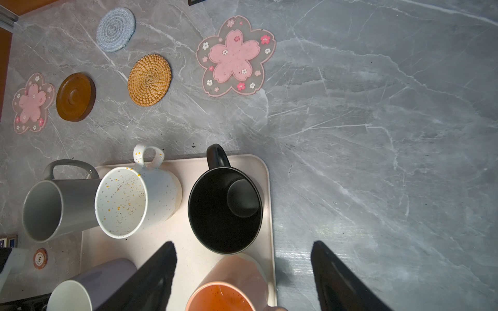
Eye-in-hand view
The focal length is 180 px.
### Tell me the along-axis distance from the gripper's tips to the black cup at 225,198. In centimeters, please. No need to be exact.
About 16cm.

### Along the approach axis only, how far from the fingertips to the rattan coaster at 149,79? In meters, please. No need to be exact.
About 0.33m.

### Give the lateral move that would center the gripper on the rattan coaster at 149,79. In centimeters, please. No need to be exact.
Left: 19cm.

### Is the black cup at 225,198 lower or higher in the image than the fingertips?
Higher.

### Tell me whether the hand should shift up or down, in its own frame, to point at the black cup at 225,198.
Down.

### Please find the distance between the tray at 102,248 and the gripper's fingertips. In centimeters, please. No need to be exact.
About 40cm.

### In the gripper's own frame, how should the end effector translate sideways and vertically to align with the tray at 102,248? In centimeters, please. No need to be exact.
Left: 28cm, down: 23cm.

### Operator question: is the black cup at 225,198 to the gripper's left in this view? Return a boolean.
True

